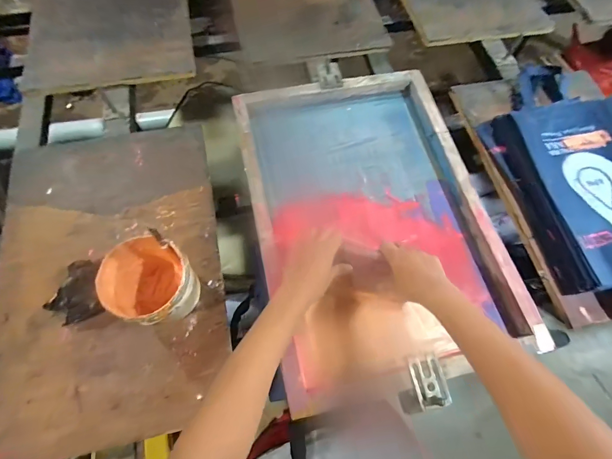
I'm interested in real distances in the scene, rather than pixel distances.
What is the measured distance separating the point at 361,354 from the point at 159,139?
633 mm

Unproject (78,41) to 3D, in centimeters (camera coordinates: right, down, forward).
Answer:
(-60.6, -50.1, 85.2)

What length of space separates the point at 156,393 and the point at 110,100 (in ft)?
2.18

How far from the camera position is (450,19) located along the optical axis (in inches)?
39.78

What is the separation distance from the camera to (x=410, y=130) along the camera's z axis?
2.503 ft

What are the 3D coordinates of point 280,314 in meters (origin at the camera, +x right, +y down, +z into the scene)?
(-0.034, 0.114, 0.429)

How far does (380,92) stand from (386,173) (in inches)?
8.11

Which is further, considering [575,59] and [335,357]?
[575,59]

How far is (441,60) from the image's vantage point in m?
2.07

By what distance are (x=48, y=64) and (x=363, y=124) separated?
32.15 inches

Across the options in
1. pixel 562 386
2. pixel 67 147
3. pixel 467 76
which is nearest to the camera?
pixel 562 386

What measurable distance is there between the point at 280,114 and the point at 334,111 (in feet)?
0.43

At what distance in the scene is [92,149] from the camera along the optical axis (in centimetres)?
70.8

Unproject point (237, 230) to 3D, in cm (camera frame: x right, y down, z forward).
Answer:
(-25.4, 0.4, 119.7)

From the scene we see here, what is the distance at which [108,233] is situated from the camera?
65.1cm

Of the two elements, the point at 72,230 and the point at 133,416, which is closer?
the point at 133,416

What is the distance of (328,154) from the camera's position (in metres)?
0.72

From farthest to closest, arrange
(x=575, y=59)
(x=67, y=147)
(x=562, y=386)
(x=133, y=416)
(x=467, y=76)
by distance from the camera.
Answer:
(x=467, y=76) → (x=575, y=59) → (x=67, y=147) → (x=133, y=416) → (x=562, y=386)

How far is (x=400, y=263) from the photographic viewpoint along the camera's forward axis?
0.48 meters

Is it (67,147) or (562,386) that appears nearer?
(562,386)

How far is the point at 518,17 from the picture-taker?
0.96 metres

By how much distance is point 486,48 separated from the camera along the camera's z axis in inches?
35.43

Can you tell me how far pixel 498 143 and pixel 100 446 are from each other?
977 mm
